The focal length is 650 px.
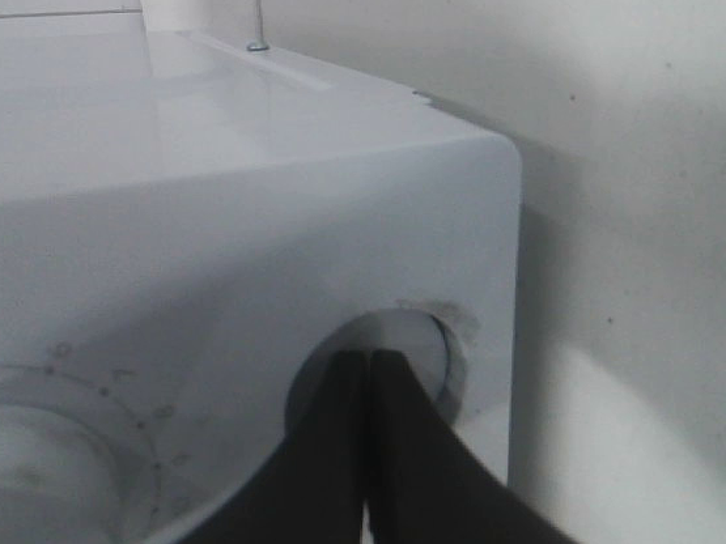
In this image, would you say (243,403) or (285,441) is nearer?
(285,441)

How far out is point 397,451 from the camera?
8.6cm

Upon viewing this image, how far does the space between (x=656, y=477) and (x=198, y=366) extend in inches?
3.34

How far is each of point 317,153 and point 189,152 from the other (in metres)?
0.022

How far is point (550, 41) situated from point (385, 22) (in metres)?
0.083

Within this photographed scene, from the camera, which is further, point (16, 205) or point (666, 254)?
point (666, 254)

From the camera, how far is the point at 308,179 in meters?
0.102

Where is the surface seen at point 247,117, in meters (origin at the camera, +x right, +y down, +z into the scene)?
(-0.024, -0.033, 0.137)

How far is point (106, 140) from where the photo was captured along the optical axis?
116mm

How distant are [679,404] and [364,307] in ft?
0.185

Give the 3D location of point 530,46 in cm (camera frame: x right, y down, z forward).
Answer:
(3.5, -4.7, 13.5)

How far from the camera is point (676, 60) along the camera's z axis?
10.2 centimetres

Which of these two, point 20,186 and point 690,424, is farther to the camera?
point 690,424

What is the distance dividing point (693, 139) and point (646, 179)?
0.039 feet

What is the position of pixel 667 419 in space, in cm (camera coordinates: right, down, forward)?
(5.4, 2.6, 11.8)

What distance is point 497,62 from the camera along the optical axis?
0.147m

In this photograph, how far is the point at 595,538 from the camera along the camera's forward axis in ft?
0.472

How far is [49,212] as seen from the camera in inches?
3.48

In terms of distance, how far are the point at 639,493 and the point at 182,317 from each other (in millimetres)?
92

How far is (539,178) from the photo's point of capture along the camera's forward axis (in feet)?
0.458

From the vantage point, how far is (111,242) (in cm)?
9.3
